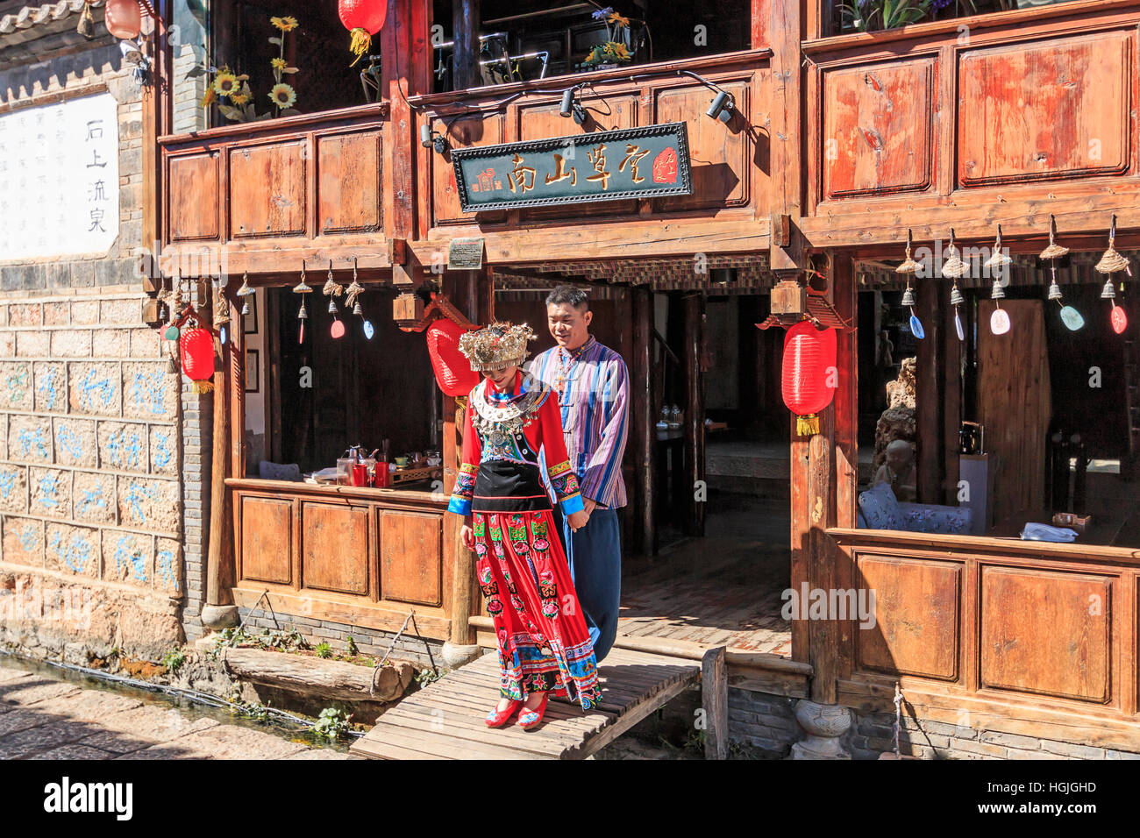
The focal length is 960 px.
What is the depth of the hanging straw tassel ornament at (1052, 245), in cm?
598.8
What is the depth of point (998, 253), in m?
6.188
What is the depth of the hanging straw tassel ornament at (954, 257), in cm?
622.7
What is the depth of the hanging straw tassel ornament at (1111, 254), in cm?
582.8
